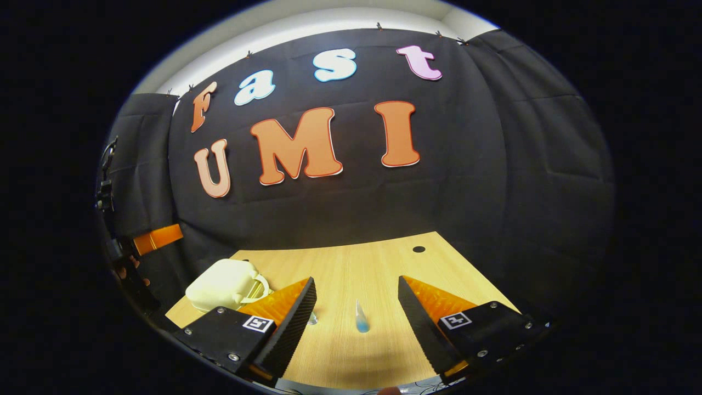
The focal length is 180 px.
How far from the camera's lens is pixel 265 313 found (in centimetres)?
8.1

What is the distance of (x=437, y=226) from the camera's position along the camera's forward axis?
78.1cm

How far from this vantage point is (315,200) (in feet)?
2.422

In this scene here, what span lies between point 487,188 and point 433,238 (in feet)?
1.197

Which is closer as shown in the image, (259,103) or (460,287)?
(460,287)

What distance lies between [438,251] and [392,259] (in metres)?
0.186

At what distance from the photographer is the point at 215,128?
60.5 centimetres

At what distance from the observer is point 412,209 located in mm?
751

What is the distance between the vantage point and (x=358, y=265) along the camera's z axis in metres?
0.628

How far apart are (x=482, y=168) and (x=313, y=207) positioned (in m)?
0.780

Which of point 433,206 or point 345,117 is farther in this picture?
point 433,206

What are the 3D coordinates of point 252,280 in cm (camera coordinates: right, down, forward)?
(-30.5, 27.0, 43.2)

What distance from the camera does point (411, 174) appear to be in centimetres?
69.9

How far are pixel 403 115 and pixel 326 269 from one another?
762 mm

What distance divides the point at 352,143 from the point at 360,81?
320mm

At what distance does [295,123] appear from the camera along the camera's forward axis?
62.5 centimetres

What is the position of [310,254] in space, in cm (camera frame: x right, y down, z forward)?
(-19.1, 27.4, 77.8)

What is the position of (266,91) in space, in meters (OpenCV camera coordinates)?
(-0.375, -0.560, 0.567)

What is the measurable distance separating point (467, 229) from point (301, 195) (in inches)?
31.89

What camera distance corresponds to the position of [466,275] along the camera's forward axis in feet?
1.379
